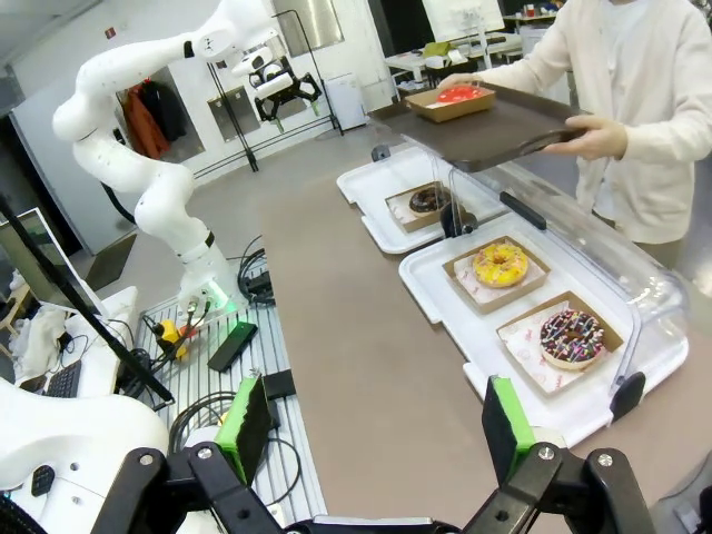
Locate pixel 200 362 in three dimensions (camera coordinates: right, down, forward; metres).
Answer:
(-0.400, 0.219, 0.961)

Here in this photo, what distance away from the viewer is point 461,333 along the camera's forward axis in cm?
60.2

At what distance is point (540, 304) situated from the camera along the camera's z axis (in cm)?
59.1

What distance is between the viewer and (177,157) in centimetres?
402.8

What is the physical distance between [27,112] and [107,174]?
13.417 feet

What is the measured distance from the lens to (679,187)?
62.7 cm

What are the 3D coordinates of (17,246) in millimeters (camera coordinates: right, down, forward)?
(-1182, -105, 1036)

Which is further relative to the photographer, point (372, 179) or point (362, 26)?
point (362, 26)

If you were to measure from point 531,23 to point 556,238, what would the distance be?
4582 mm

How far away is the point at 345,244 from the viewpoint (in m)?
0.899

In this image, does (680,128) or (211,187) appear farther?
(211,187)

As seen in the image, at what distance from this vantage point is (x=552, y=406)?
1.501ft

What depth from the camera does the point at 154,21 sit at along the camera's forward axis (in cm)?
312.0

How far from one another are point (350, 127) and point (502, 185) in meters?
4.027

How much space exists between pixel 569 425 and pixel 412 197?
0.633 m

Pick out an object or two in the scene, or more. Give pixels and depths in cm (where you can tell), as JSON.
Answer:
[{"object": "person", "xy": [634, 111], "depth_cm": 58.7}, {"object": "red donut", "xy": [462, 94]}]

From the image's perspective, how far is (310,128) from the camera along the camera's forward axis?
4322 mm

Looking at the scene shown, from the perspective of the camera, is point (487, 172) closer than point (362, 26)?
Yes
